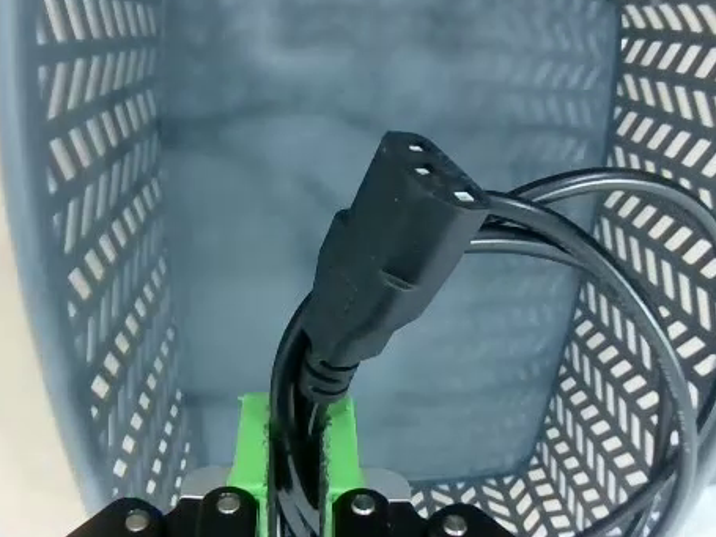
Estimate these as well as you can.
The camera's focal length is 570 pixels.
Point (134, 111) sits 19 cm from the camera.
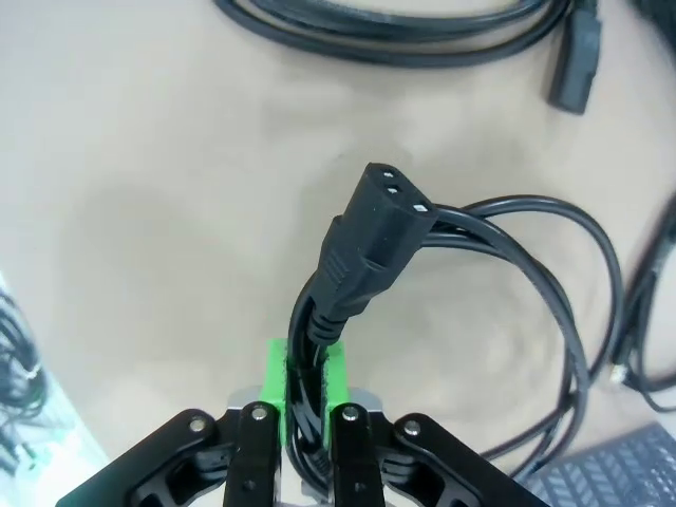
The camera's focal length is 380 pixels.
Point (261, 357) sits 20 cm from the camera.
